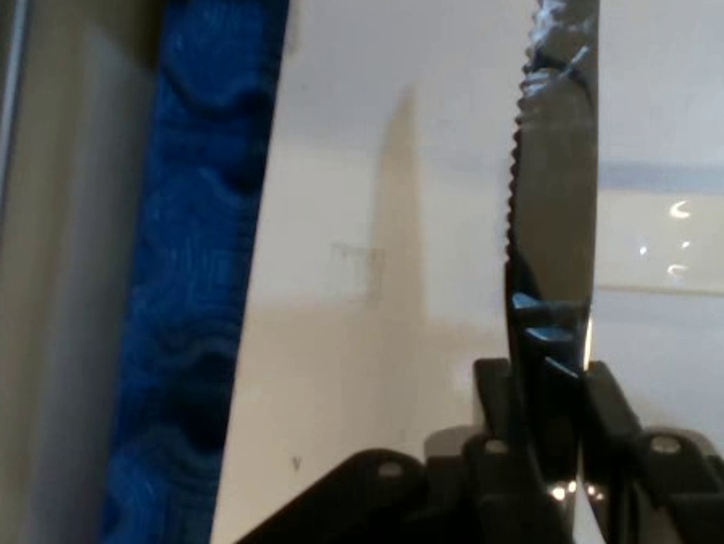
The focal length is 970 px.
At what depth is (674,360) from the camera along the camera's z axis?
32.4 centimetres

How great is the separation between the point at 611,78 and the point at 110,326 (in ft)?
1.376

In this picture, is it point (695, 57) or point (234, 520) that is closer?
point (695, 57)

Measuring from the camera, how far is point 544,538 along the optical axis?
108 mm

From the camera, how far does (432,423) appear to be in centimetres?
33.9

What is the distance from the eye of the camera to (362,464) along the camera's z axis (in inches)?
5.37

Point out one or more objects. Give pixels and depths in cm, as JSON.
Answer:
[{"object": "serrated knife", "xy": [566, 136], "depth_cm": 16.3}]

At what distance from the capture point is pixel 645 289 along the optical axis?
1.027ft

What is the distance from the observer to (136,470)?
59.0 centimetres

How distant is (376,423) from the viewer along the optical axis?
342 millimetres

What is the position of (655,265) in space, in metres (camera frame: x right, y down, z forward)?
(0.092, -0.002, 0.308)

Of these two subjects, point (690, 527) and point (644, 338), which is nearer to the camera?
point (690, 527)

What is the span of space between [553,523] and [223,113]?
1.641 feet

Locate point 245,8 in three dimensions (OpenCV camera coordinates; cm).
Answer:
(-6.9, -15.7, 57.8)

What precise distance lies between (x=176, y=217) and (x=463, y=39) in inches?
11.67

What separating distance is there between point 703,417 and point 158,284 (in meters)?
0.353

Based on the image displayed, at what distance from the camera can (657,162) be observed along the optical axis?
32.2 centimetres

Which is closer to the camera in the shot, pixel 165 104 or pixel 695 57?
pixel 695 57
